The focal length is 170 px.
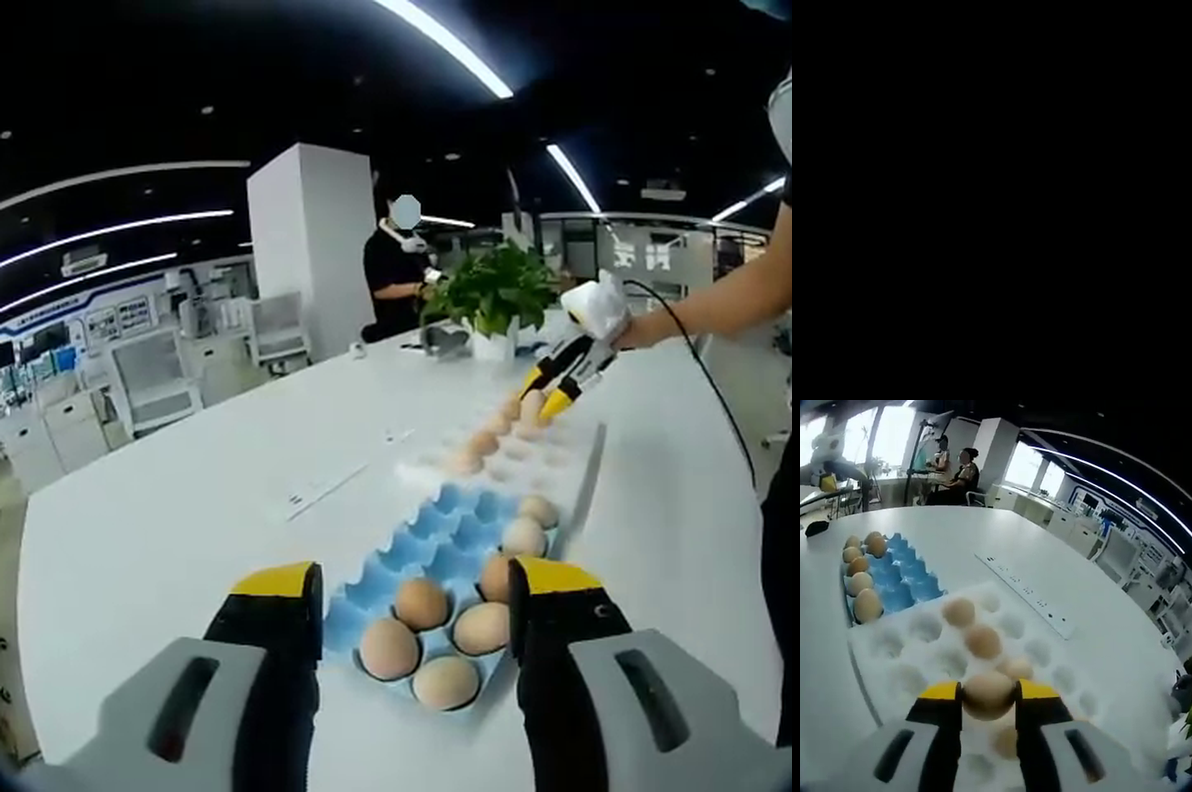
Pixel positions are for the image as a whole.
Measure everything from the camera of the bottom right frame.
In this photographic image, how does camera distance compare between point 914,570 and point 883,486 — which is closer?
point 914,570

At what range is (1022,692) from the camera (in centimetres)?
8.6

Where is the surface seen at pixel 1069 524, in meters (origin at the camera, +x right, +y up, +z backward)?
(1.078, 1.052, -2.203)

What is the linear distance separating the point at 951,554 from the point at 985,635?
0.264 m

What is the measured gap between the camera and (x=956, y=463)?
67.74 inches

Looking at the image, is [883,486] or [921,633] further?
[883,486]

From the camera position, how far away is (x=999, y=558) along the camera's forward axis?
0.444 m

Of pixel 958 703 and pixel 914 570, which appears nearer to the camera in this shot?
pixel 958 703

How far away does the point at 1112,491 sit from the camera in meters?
4.623

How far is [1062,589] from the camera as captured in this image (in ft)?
1.408

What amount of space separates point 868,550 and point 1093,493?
7.929m

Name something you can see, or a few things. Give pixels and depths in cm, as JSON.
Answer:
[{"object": "blue egg tray", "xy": [901, 577], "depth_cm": 23.8}, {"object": "table", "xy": [1109, 645], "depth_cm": 32.3}, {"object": "white power strip", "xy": [1024, 593], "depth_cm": 35.6}, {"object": "brown egg", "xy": [988, 694], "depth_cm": 9.3}, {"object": "white tray", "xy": [901, 653], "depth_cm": 15.3}]

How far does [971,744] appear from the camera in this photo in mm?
108

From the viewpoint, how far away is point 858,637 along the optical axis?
142 mm

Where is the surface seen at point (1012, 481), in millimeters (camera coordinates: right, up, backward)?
(554, 3750, -4677)

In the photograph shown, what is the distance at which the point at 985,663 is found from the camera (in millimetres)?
177

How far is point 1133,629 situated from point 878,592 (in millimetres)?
666

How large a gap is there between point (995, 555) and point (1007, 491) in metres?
2.973
